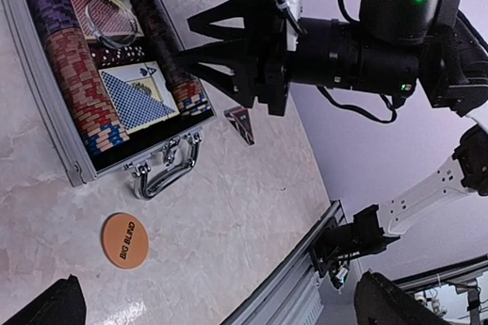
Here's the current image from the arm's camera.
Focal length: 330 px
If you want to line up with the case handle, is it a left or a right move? From what I can see, left.
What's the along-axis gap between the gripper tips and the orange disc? Still 141 mm.
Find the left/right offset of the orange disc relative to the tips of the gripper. Estimate: 77 mm to the left.
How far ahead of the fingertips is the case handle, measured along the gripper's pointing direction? Around 189 mm forward.
